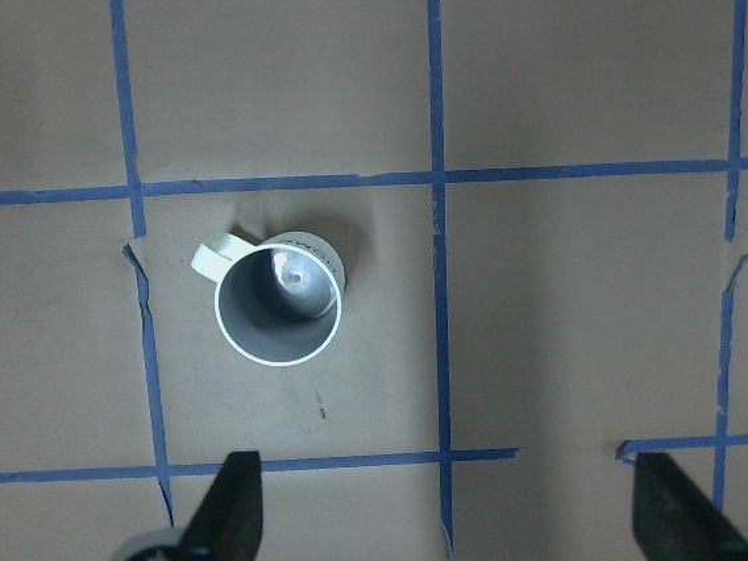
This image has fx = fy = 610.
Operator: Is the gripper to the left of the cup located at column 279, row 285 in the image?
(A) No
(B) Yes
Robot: (A)
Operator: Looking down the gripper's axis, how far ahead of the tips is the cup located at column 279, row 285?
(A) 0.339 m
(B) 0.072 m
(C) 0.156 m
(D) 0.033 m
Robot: (A)
